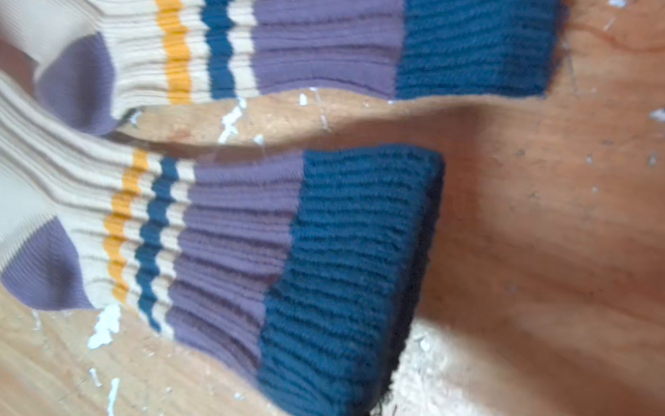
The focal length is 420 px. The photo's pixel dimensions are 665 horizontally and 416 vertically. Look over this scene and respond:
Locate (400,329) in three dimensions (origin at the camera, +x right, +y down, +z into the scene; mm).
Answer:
(18, 29, 109)

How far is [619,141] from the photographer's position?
3.83 inches

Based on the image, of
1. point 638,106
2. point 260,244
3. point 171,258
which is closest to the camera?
point 638,106

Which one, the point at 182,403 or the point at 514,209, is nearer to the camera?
the point at 514,209

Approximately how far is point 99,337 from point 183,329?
83mm

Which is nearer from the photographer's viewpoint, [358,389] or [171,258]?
[358,389]

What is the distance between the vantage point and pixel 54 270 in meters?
0.209

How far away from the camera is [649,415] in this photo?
0.320 ft

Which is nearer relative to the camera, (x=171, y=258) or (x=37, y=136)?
(x=171, y=258)

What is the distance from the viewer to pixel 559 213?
0.344ft

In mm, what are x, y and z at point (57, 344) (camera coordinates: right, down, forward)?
(-151, 70, 234)

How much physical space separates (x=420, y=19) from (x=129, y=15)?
125mm

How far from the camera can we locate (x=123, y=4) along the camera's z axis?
17.1cm

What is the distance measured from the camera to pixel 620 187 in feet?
0.321

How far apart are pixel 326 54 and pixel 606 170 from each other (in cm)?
8.2

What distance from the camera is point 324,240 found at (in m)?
0.123

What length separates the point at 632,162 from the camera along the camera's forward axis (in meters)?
0.096

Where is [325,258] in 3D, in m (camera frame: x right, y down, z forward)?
(-0.002, 0.013, 0.120)

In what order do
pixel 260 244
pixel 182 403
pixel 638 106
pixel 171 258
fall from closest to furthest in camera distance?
pixel 638 106
pixel 260 244
pixel 171 258
pixel 182 403

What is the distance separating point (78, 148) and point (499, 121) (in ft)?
0.592

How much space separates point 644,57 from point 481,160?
0.139 ft

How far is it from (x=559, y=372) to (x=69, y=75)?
21.4 centimetres

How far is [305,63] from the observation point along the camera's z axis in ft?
0.428
